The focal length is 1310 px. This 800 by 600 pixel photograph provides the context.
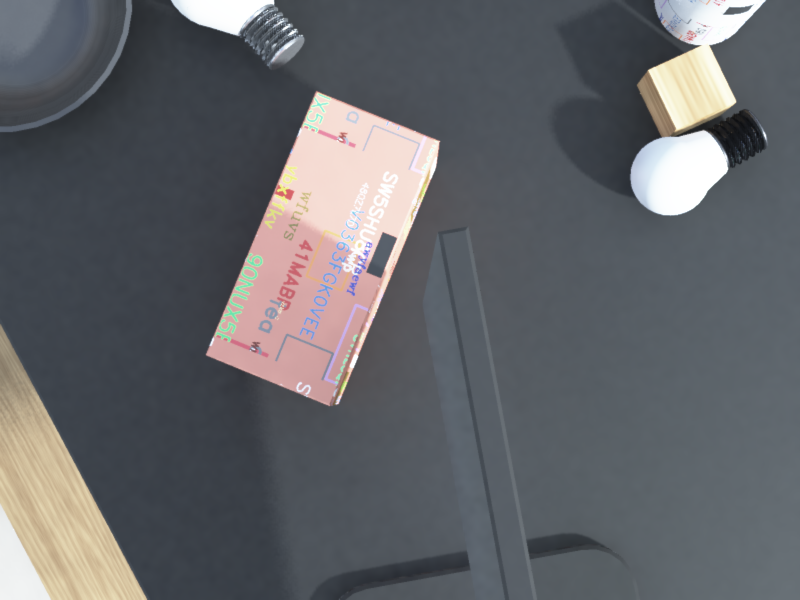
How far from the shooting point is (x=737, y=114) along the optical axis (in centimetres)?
70.8

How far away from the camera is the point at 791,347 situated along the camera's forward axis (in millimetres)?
726

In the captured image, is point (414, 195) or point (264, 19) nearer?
point (414, 195)

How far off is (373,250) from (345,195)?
0.101 ft

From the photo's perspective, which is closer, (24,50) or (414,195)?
(414,195)

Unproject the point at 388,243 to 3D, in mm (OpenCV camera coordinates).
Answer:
(-6, -28, 652)

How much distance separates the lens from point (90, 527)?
1551mm

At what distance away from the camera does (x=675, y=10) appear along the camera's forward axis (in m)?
0.70

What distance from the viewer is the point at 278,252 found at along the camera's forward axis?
0.65 m

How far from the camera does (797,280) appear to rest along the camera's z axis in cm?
72.8

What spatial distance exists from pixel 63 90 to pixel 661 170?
0.33 meters

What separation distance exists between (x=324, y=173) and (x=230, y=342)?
0.315ft

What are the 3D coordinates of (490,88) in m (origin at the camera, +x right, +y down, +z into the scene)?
(0.051, -0.119, 0.736)

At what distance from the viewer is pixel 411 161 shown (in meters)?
0.66

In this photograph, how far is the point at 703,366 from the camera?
0.73 m

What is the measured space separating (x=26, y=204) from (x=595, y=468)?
1.143 ft
